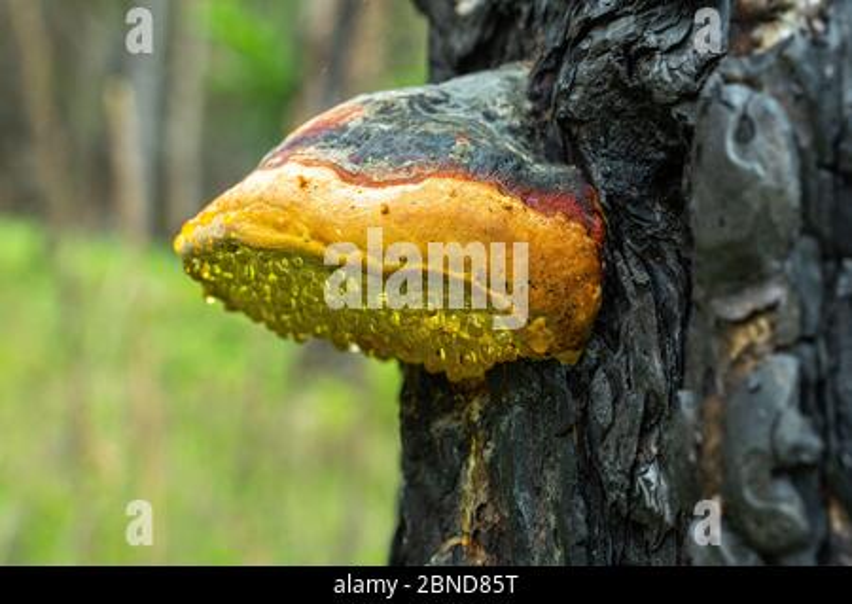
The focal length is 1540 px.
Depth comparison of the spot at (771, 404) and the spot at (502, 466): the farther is the spot at (502, 466).
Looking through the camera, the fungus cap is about thirty-nine centimetres away.
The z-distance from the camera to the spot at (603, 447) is forty-one centimetres.
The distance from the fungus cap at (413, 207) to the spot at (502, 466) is nine centimetres.
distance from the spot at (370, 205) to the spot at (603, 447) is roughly nine centimetres
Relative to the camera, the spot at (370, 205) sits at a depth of thirty-nine centimetres.
